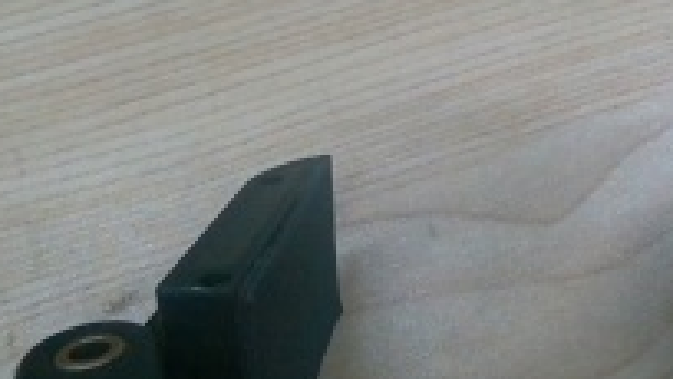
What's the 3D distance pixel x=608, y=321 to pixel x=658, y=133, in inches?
approximately 1.4 in
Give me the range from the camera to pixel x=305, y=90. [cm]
approximately 12.8 cm
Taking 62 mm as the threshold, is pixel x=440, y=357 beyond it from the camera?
yes
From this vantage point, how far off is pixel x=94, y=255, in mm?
approximately 119 mm
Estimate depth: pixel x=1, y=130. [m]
approximately 0.133 m
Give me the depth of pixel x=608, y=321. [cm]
approximately 9.9 cm
